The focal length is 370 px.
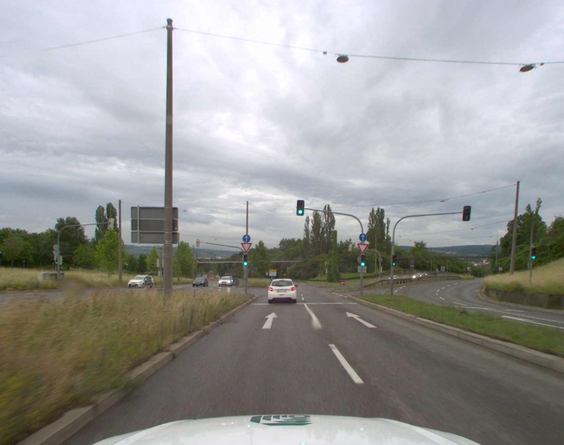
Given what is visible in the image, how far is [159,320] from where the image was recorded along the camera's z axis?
8888 millimetres

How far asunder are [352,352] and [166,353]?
3.65 metres

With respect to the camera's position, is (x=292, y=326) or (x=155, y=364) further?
(x=292, y=326)

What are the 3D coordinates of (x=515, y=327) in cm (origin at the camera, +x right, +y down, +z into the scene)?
(575, 256, 884)

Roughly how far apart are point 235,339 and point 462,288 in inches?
1746

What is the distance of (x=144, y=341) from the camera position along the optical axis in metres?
6.47

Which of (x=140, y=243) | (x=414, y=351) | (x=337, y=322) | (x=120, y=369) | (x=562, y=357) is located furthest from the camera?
(x=140, y=243)

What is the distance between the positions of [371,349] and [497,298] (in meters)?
27.5

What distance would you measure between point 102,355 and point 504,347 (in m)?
7.23

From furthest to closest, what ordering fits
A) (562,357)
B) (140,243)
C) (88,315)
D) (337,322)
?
(140,243)
(337,322)
(88,315)
(562,357)

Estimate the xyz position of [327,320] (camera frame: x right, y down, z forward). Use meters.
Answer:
(1.62, 3.47, 12.82)

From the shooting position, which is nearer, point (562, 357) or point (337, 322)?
point (562, 357)

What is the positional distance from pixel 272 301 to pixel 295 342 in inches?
491

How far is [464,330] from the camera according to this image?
8997mm

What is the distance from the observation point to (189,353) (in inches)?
281

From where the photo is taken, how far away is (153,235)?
15785 mm

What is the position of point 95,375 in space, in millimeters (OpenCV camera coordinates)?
(-2155, 1734, 3968)

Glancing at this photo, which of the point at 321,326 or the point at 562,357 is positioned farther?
the point at 321,326

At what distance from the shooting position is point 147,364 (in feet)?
18.4

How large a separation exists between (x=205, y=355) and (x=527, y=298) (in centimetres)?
2422

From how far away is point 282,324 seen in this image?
1153 centimetres

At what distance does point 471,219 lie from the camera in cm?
2569

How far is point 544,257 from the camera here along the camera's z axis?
55790 mm
